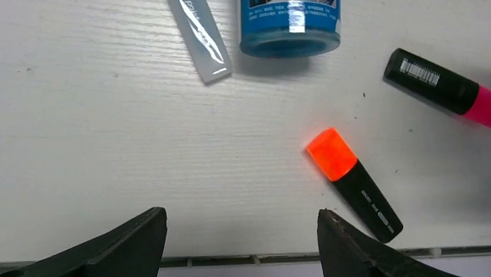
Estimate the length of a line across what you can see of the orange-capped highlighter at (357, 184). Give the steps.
Actual size ~ 2.5 cm
Endpoints: (343, 196), (369, 176)
Apparent size = sqrt((369 - 343)**2 + (196 - 176)**2) = 33 px
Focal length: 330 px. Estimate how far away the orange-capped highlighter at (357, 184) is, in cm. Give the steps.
Depth = focal length * actual size / apparent size = 330 * 2.5 / 33 = 25.0 cm
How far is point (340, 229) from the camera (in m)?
0.12
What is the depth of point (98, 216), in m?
0.24
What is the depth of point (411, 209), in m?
0.28
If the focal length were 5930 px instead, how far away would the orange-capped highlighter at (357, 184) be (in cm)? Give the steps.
Depth = focal length * actual size / apparent size = 5930 * 2.5 / 33 = 449.2 cm
